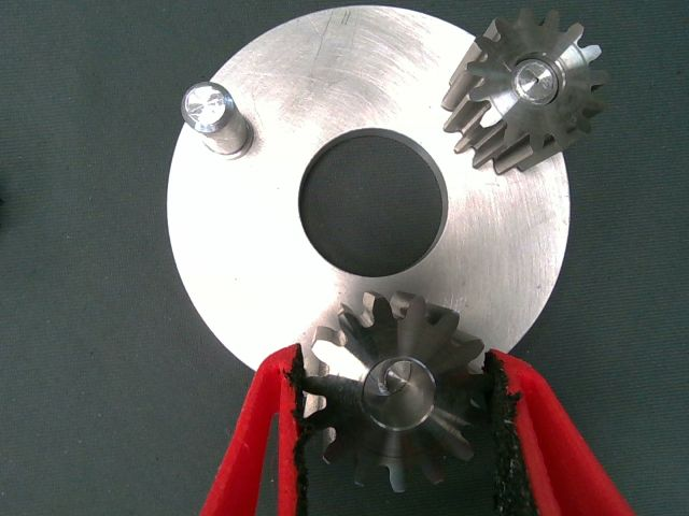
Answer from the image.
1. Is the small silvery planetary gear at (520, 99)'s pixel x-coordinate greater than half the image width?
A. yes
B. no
A. yes
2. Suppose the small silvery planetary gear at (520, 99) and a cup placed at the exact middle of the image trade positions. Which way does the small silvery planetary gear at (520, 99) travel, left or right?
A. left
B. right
A. left
